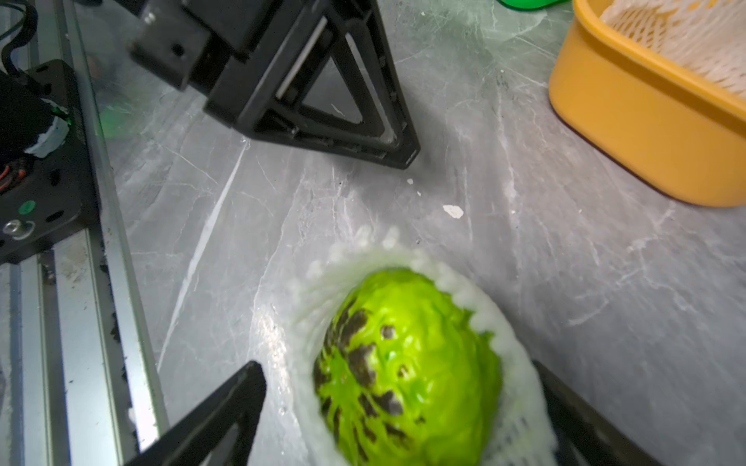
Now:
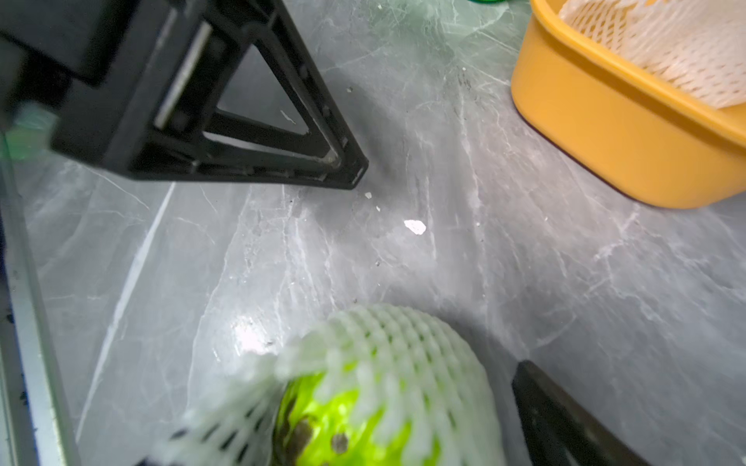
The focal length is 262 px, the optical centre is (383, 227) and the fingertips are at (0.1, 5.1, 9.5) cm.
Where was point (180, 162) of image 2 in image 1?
[283, 129]
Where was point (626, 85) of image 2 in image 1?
[668, 84]
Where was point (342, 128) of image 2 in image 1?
[404, 113]
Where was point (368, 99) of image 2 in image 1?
[410, 96]
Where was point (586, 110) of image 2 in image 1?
[624, 108]
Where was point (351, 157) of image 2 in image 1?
[408, 139]
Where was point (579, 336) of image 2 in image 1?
[611, 320]
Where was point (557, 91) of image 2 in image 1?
[596, 90]
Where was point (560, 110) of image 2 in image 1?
[598, 108]
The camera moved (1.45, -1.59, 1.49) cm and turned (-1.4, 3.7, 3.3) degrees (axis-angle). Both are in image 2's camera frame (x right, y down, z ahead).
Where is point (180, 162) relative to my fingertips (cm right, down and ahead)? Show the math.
Same point in image 1: (283, 129)
Lens distortion: small
Corrected for the turn = (283, 129) rotated by (1.4, -3.7, -3.3) degrees = (256, 125)
Shift in x = 256 - 180 = 76 px
Pixels from centre = 256 - 383 = -127 px
Depth = (focal length * move right - pixels from centre * move ahead) / shift = (262 * 1.45 - (-127) * 1.49) / 76 = (379.9 - (-189.23)) / 76 = 569.13 / 76 = 7.5 cm
Right of the camera ~ -5.9 cm
Down from the camera ~ -1.7 cm
Offset = (right, down, depth) - fingertips = (-5.9, -1.7, 7.5) - (0.1, 5.1, 9.5) = (-6.0, -6.8, -2.0) cm
Is that point where the fingertips would close? no
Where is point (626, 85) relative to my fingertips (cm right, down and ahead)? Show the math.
Same point in image 1: (668, 84)
Lens distortion: small
Corrected for the turn = (668, 84) rotated by (1.4, -3.7, -3.3) degrees = (629, 70)
Shift in y = 70 - 85 = -15 px
Pixels from centre = 70 - 227 = -157 px
Depth = (focal length * move down - pixels from centre * move ahead) / shift = (262 * (-1.59) - (-157) * 1.49) / (-15) = (-416.58 - (-233.93)) / (-15) = -182.65 / (-15) = 12.2 cm
Right of the camera ~ 11.3 cm
Down from the camera ~ -6.2 cm
Offset = (right, down, depth) - fingertips = (11.3, -6.2, 12.2) - (0.1, 5.1, 9.5) = (11.2, -11.3, 2.7) cm
Is that point where the fingertips would close? no
